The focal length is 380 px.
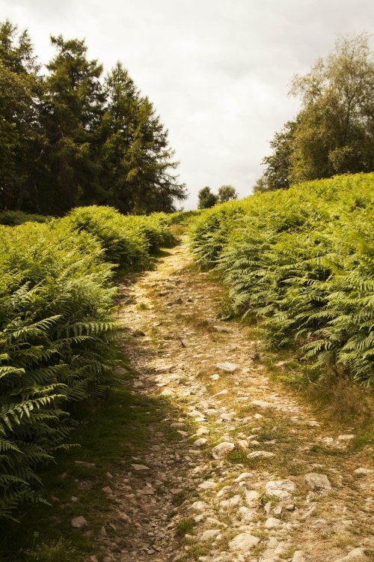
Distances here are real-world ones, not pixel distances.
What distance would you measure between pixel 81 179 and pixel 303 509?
43.1 metres

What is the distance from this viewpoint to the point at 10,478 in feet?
11.6

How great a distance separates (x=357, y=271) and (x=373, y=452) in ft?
8.98

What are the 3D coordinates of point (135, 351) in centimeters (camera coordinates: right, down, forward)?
(-120, 164, 893)

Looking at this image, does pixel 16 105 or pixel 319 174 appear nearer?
pixel 16 105

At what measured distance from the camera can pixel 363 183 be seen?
13.3 metres

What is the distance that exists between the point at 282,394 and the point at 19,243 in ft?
19.4

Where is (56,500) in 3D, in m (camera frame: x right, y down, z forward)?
(-1.37, 2.30, 4.00)

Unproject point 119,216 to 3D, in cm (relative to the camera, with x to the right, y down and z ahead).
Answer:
(-394, -372, 2219)

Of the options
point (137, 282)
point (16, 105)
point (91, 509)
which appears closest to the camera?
point (91, 509)

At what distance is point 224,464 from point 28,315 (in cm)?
324

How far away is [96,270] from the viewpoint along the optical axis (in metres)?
9.23

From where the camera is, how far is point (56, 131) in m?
42.0

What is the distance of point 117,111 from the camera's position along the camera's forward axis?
49594 millimetres

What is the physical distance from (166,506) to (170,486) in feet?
1.05

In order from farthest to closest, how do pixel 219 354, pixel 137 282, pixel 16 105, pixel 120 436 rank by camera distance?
pixel 16 105 → pixel 137 282 → pixel 219 354 → pixel 120 436

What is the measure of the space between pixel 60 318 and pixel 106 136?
46353 mm

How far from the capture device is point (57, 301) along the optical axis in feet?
19.0

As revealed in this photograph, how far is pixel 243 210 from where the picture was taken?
14805 mm

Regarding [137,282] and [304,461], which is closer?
[304,461]

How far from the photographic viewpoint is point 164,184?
162ft

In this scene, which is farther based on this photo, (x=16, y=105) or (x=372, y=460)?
(x=16, y=105)

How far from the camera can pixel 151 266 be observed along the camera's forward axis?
704 inches
